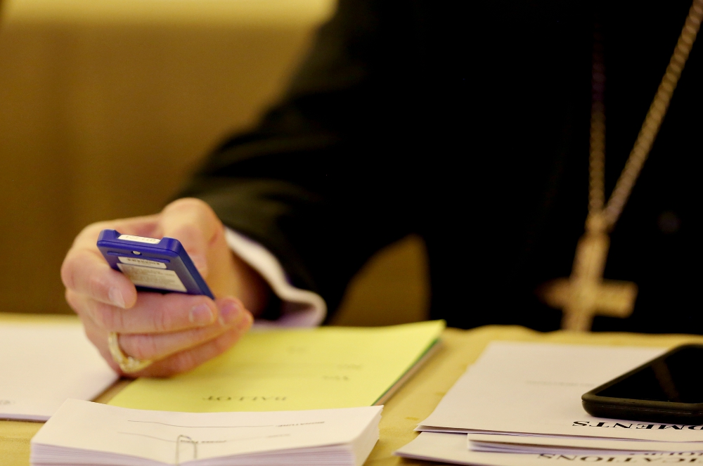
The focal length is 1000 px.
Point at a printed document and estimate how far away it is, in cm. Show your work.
Location: (292, 371)
Opposite edges: (112, 402), (436, 340)
Size in pixels = √((436 − 112)² + (402 − 340)²) = 330 px
Real size ≈ 17.9 cm
Distance from the camera = focal length × real size ÷ size in pixels = 1000 × 17.9 ÷ 330 = 54.2 cm
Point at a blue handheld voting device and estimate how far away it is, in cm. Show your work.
Location: (152, 262)
Opposite edges: (98, 240), (213, 296)
Size in pixels = √((213 − 98)² + (296 − 240)²) = 128 px
Real size ≈ 6.4 cm
Distance from the camera = focal length × real size ÷ size in pixels = 1000 × 6.4 ÷ 128 = 50.0 cm
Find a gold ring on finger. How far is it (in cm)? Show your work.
Location: (124, 358)
Opposite edges: (107, 340), (140, 370)
Size in pixels = √((140 − 107)² + (370 − 340)²) = 45 px
Real size ≈ 2.4 cm
Distance from the camera = focal length × real size ÷ size in pixels = 1000 × 2.4 ÷ 45 = 53.3 cm
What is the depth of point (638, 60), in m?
0.784
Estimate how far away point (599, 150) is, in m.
0.795
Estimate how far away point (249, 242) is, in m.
0.678
